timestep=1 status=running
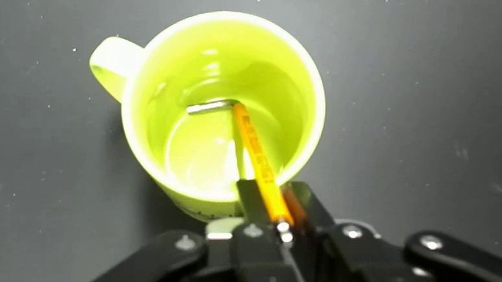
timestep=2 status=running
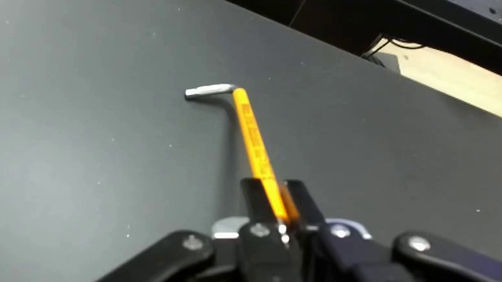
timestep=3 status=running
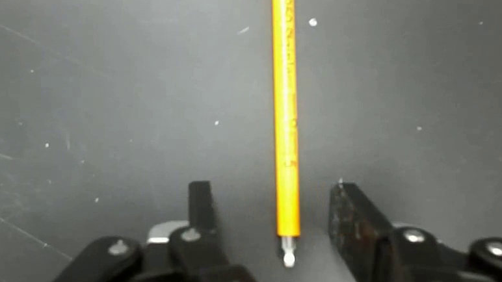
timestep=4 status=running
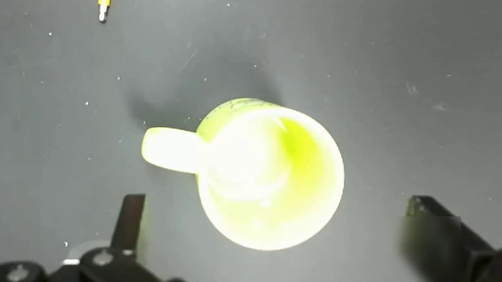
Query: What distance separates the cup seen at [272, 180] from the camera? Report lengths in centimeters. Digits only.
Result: 37.5
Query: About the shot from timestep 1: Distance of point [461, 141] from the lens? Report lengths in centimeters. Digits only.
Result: 30.3
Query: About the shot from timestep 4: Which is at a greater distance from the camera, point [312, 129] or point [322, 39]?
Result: point [322, 39]
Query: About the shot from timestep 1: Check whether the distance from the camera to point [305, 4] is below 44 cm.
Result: Yes
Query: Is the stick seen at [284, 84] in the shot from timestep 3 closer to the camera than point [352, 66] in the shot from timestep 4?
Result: Yes
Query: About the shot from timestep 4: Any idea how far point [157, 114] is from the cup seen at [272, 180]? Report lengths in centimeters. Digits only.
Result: 10.2
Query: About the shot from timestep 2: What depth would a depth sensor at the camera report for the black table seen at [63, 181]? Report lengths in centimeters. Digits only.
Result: 23.6
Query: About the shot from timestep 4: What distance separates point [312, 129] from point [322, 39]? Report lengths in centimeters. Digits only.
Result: 12.0
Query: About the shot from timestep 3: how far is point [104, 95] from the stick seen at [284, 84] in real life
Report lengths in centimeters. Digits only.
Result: 6.9
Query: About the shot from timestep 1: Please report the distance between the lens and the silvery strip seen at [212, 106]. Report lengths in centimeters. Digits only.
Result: 29.5
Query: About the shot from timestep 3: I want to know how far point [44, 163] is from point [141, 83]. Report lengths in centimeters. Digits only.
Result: 4.9
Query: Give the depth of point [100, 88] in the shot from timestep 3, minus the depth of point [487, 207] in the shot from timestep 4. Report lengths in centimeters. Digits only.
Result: -24.4
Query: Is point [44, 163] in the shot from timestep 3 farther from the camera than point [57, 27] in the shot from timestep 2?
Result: No
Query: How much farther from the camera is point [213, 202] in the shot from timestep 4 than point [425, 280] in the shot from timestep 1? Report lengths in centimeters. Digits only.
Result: 17.3
